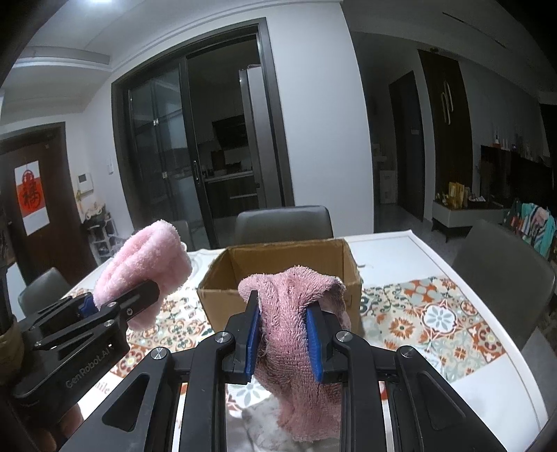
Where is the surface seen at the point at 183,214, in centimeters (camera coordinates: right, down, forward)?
(-86.4, -22.1, 175.7)

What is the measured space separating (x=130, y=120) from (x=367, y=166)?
6.816 feet

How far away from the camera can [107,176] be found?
1520 millimetres

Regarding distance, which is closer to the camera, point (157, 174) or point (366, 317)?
point (366, 317)

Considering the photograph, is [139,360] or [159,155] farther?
[159,155]

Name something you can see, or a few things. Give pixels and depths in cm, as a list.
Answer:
- white table [411,254]: 55.1 cm
- open cardboard box [278,255]: 40.1 cm

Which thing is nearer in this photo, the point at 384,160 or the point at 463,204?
the point at 463,204

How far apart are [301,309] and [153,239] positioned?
0.121 m

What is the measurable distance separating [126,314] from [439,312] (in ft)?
1.598

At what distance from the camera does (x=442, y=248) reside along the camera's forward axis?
5.854 ft

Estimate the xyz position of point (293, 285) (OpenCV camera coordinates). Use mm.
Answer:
(6, 24, 110)

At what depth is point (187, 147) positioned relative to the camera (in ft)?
4.961

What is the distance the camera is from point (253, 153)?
1.629 m

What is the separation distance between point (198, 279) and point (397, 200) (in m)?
3.513

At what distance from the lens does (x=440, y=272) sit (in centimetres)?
44.5

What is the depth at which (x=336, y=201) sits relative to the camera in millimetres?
1470

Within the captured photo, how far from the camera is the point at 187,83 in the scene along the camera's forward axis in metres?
1.266

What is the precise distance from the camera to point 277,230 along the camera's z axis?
78.0 centimetres
